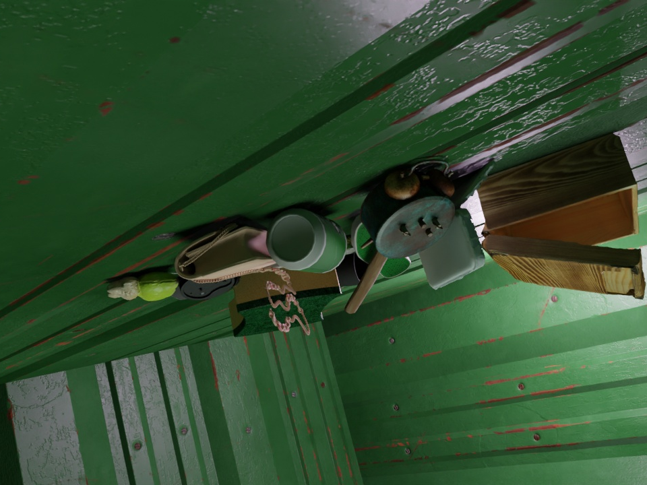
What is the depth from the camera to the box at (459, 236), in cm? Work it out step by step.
Opposite edges: (492, 161), (434, 289)
True span across the line of sight ≈ 22.0 cm
Apparent span = √((492 - 434)² + (289 - 161)²) = 141 px
Focal length ≈ 620 px
Depth = focal length · true span / apparent span = 620 · 22.0 / 141 = 96.7 cm
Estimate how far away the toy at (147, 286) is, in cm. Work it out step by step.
Opposite edges: (107, 295), (178, 282)
True span across the line of sight ≈ 12.2 cm
Apparent span = √((178 - 107)² + (295 - 282)²) = 72 px
Depth = focal length · true span / apparent span = 620 · 12.2 / 72 = 105.1 cm
